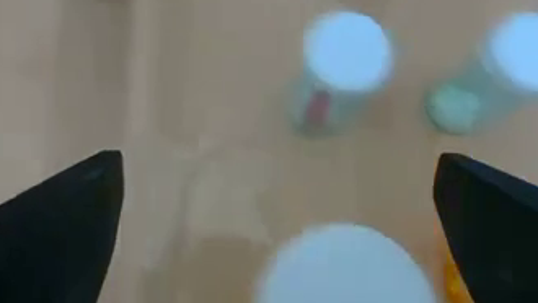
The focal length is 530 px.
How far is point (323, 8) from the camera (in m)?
0.235
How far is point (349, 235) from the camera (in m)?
0.138
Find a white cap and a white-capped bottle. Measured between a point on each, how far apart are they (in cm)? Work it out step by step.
White cap: at (346, 38), depth ≈ 16.2 cm
White-capped bottle: at (346, 74), depth ≈ 15.8 cm
Offset in the image plane ≈ 1.1 cm
Depth offset = 16.2 − 15.8 = 0.4 cm
Distance = √(offset in the image plane² + depth offset²) = √(1.1² + 0.4²) = 1.2 cm
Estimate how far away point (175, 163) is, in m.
0.211
